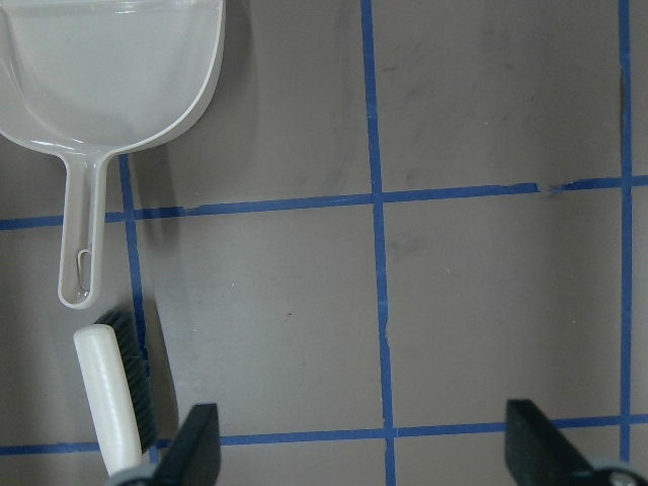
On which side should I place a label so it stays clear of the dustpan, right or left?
right
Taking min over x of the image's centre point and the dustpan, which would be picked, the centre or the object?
the object
